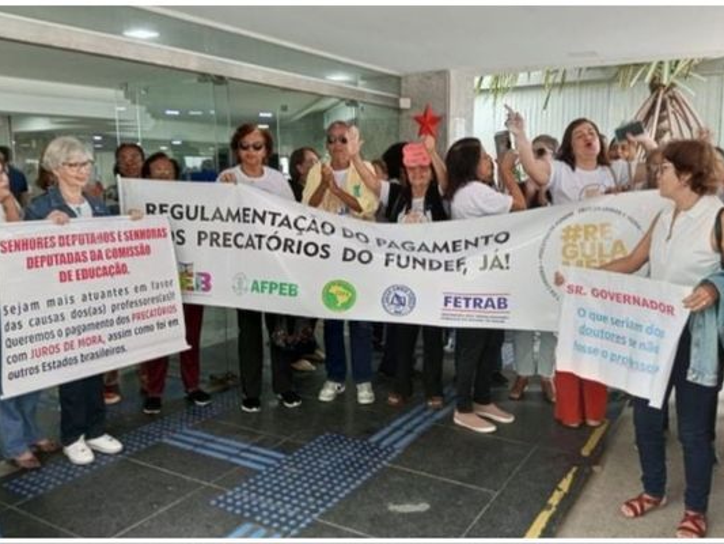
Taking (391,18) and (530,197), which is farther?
(391,18)

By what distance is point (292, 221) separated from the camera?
343 centimetres

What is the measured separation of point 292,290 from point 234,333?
136 centimetres

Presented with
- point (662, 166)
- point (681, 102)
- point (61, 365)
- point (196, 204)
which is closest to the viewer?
point (662, 166)

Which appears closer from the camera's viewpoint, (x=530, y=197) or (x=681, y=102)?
(x=530, y=197)

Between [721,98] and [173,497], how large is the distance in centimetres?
781

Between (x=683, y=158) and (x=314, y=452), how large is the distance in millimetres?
2038

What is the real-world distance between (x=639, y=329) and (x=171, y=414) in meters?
2.49

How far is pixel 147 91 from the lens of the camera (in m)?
4.54

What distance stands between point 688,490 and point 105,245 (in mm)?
2691

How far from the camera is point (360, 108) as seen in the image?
257 inches

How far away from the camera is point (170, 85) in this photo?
4538mm

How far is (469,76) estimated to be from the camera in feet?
23.2

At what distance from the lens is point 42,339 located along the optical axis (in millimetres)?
2854

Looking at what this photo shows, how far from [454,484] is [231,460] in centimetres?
104

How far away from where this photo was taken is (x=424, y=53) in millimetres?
5965

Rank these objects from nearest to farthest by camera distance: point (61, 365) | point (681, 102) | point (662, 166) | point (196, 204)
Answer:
point (662, 166), point (61, 365), point (196, 204), point (681, 102)

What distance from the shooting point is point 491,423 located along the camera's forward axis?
3434 mm

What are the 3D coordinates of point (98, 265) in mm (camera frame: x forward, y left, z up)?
(3079, 1246, 29)

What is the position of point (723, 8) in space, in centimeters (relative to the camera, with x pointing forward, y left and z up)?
(444, -246, 179)

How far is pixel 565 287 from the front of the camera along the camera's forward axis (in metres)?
2.80

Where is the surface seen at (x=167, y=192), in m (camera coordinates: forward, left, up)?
(3.50, 1.04, 0.43)

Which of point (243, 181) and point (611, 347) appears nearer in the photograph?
point (611, 347)
